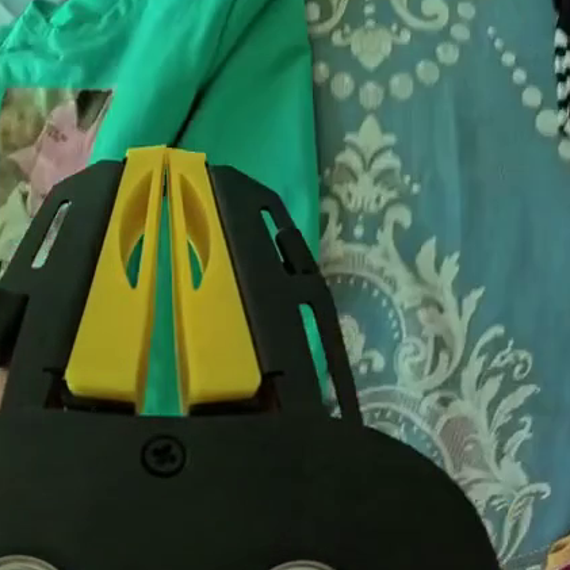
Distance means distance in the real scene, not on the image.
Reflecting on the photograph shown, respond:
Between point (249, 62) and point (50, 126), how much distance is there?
36.1cm

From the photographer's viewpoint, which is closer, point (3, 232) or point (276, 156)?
point (276, 156)

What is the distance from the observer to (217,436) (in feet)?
0.189

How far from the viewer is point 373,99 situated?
34.5cm

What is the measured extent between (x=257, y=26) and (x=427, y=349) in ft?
1.209

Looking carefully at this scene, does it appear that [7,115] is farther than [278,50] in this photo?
Yes

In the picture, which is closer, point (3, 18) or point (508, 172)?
point (508, 172)

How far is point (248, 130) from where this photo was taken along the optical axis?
14.77 inches

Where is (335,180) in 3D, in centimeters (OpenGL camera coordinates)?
(5.0, 9.7, -36.3)

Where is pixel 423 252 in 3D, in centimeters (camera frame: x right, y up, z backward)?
(12.4, 2.3, -34.2)

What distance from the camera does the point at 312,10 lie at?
353 millimetres

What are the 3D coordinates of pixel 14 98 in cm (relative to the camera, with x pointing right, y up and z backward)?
(-49.0, 32.4, -51.4)

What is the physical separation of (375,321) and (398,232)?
0.267ft

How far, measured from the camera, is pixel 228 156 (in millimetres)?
381

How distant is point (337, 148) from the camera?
0.360m

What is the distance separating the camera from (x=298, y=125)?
35.7 cm

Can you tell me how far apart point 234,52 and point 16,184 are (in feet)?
1.451

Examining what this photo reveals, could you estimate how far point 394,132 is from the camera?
13.47 inches

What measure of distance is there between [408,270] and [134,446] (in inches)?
12.75

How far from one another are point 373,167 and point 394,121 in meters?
0.049

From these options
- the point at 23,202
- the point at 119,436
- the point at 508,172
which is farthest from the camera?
the point at 23,202

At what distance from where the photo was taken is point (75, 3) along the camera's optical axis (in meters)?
0.443

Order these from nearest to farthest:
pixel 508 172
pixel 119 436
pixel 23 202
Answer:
pixel 119 436
pixel 508 172
pixel 23 202
